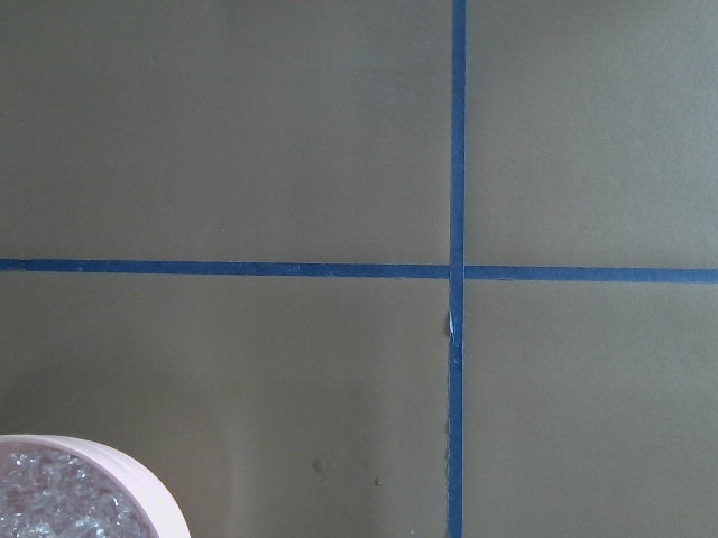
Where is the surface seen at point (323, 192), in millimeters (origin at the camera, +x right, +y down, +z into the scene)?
(-28, -58, 397)

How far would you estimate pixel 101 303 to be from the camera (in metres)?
0.401

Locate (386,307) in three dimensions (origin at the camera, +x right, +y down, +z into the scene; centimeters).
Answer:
(1.9, 3.0, 38.2)

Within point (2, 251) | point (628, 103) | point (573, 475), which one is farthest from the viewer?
point (2, 251)

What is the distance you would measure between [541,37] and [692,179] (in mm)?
154

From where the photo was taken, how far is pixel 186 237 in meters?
0.402

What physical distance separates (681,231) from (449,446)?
0.227 metres

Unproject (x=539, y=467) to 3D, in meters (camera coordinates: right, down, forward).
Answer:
(0.124, 0.140, 0.361)

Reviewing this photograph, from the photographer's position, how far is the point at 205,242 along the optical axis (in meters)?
0.400

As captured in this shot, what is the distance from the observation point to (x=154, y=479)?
326 millimetres

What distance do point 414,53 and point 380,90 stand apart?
1.55 inches

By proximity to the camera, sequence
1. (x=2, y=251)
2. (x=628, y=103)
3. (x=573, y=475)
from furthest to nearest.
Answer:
(x=2, y=251), (x=628, y=103), (x=573, y=475)

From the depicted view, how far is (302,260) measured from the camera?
39.2 cm

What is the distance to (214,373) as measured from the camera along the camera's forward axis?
38.7 cm

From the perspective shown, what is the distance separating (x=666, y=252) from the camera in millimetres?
370

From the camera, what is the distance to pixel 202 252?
39.9 cm

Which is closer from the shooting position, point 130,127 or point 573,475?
point 573,475

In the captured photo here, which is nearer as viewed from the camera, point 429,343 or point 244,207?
point 429,343

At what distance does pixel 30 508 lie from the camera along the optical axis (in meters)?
0.339

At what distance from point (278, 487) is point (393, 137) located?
0.893ft

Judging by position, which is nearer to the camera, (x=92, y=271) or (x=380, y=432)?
(x=380, y=432)

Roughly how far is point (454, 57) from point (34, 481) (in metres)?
0.423

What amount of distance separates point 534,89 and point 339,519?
34.7 cm
